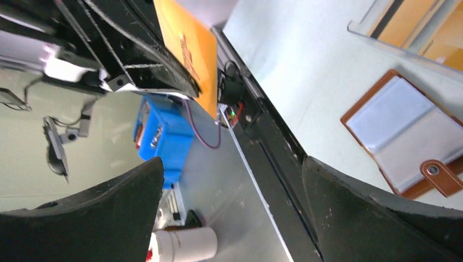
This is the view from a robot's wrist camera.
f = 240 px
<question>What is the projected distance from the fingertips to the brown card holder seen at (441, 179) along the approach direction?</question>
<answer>Close to 0.032 metres.</answer>
